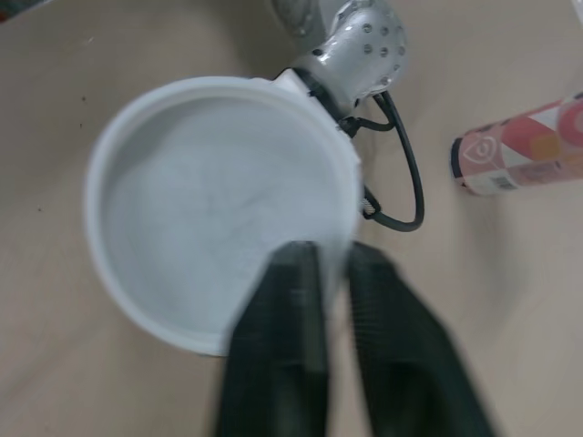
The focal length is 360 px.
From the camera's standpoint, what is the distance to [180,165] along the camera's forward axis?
0.098 meters

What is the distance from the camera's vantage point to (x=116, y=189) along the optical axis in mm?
92

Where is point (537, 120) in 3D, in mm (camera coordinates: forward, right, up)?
(275, 192, 77)

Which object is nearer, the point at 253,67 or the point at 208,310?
the point at 208,310

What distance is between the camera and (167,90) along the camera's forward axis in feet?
0.277

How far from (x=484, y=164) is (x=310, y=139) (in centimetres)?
27.2

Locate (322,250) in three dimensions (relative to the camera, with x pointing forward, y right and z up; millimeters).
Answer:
(97, 8, -9)

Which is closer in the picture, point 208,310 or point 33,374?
point 208,310

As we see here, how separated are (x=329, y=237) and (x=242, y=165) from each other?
0.105 ft

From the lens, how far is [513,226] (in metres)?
0.375

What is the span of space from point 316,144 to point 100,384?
187 mm

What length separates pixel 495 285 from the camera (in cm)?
35.3

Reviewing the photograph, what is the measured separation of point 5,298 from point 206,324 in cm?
14.8

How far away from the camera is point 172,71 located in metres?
0.231

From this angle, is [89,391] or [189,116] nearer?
[189,116]

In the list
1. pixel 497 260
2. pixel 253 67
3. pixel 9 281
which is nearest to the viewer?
pixel 9 281

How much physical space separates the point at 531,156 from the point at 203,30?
0.870ft

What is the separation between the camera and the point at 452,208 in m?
0.335

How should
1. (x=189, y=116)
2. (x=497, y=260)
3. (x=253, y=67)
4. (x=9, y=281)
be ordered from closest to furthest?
1. (x=189, y=116)
2. (x=9, y=281)
3. (x=253, y=67)
4. (x=497, y=260)

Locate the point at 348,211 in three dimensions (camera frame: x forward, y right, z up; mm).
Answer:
(96, 15, 2)

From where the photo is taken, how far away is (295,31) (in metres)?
0.232

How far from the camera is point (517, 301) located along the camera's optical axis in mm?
368

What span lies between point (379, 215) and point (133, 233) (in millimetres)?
171
